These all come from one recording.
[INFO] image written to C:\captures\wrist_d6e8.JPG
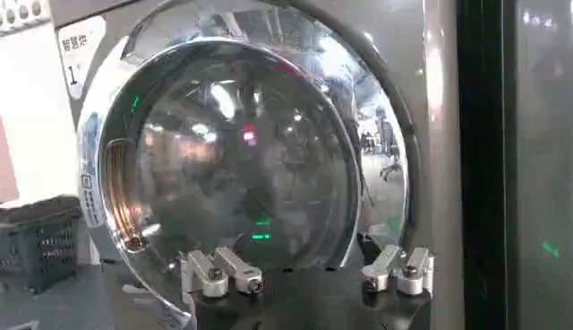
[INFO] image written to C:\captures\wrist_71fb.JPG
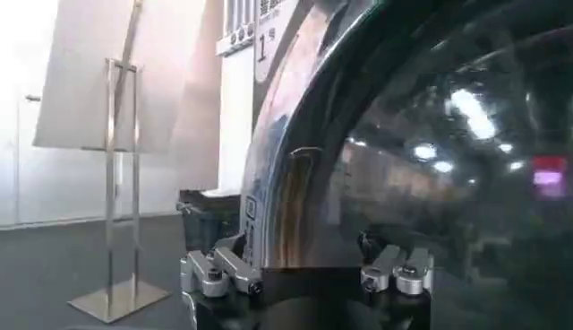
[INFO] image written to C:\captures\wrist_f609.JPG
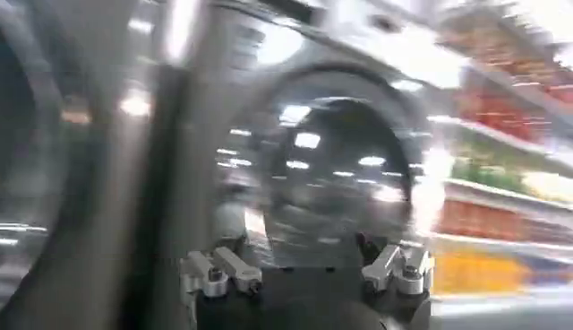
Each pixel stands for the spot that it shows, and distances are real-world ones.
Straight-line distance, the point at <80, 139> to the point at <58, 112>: 50 millimeters.
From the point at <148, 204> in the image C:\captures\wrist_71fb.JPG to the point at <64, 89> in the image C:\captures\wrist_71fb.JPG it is 2070 millimeters.
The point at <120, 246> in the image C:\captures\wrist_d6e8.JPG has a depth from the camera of 517 millimeters.
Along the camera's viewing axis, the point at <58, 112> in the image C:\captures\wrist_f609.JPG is 437 millimeters out.
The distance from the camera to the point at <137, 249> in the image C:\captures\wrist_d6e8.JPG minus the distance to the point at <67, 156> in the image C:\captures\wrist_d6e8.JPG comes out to -1148 millimeters.
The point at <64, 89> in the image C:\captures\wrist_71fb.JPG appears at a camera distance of 1056 millimeters.
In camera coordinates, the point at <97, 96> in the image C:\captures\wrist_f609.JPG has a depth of 447 millimeters.
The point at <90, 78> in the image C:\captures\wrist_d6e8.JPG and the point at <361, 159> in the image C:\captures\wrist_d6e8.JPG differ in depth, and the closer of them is the point at <361, 159> in the image C:\captures\wrist_d6e8.JPG.
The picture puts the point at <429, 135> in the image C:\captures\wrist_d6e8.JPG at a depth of 393 millimeters.
